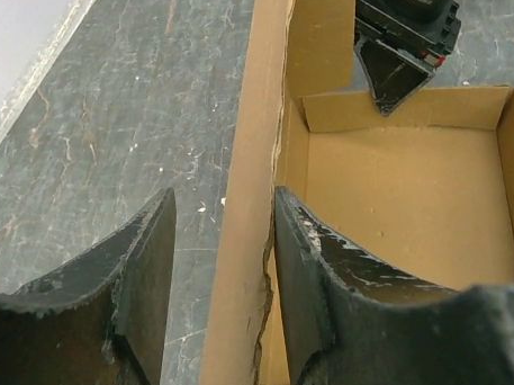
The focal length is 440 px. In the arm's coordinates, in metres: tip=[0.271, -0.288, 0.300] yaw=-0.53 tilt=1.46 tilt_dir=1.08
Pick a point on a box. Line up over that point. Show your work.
Box: pixel (441, 168)
Going straight down, the gripper lands at: (324, 331)
Offset right in the image ≈ 0.127 m
Offset up in the image ≈ 0.135 m
Image right, in the arm's axes = (cos(yaw), sin(yaw)) = (cos(-0.53), sin(-0.53)) = (0.863, -0.506)
Image up, in the arm's axes = (-sin(yaw), cos(yaw)) = (0.506, 0.863)
Move = offset right × image right + offset up × image up = 0.127 × (0.863, -0.506) + 0.135 × (0.506, 0.863) = (0.178, 0.052) m
New position = tip + move = (0.271, -0.288) + (0.178, 0.052) = (0.449, -0.236) m
Distance to move = √(0.178² + 0.052²) = 0.185 m
Lined up before the move (within 0.02 m)? 0.185 ≥ 0.02, so no
